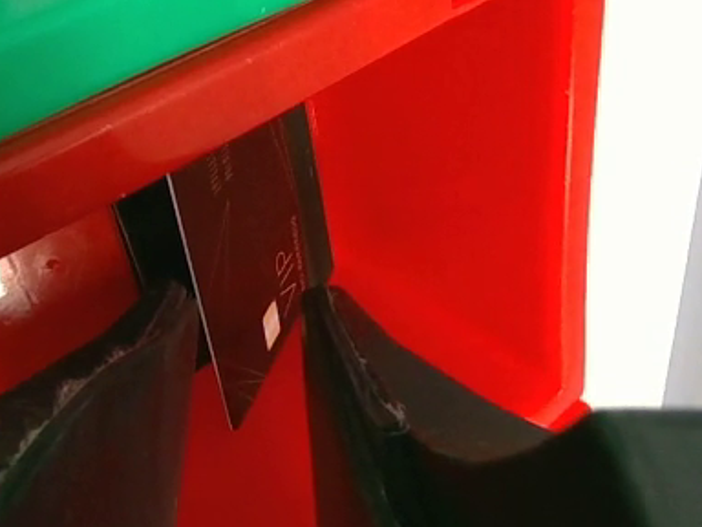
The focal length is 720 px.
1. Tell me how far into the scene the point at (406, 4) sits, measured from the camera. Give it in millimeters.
Its depth is about 90 millimeters.
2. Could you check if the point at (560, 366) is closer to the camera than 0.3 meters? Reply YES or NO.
YES
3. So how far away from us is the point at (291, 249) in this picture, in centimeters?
18.7 centimeters.
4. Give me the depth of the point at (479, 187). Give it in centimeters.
Roughly 15.7 centimeters from the viewpoint.
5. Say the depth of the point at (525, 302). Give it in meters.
Around 0.166 meters.
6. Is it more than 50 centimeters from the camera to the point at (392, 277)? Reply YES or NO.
NO
